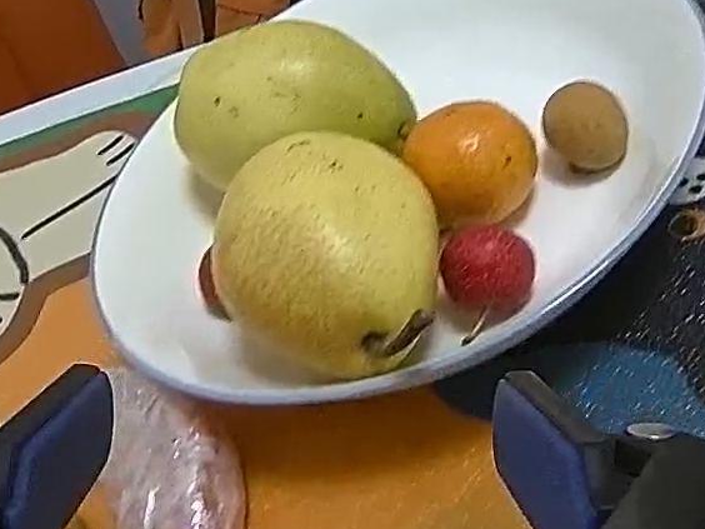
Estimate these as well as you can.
Pulling the brown round fruit at (580, 118) toward the side edge of the photo it's closest to: right or left?
right
Suppose the image is mirrored across its vertical midline. Is the brown round fruit at (580, 118) then right or left of centre?
left
To slide the white plate at (518, 15) toward the centre of the photo, which side of it should you push on, right or left?
right
